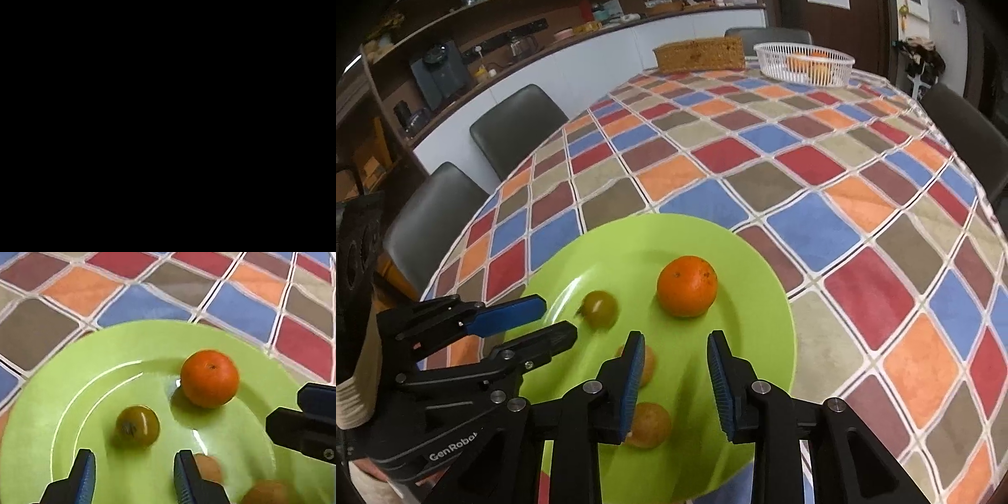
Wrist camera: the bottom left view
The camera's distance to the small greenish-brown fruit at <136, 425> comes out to 166 mm.
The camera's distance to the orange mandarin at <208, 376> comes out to 183 mm.
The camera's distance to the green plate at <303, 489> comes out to 160 mm.
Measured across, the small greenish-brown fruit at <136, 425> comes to 26 mm.
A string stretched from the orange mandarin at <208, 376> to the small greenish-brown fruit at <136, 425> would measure 57 mm.
